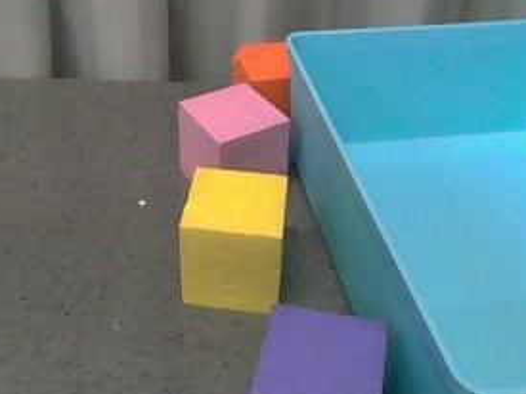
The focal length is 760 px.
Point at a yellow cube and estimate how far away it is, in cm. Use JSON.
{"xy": [232, 224], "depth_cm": 43.7}
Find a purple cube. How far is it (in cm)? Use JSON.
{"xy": [318, 383], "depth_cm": 34.8}
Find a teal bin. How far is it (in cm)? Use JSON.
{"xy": [471, 153], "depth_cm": 60.8}
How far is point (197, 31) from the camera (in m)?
0.73
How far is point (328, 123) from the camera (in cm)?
45.7
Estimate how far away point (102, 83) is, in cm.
71.7
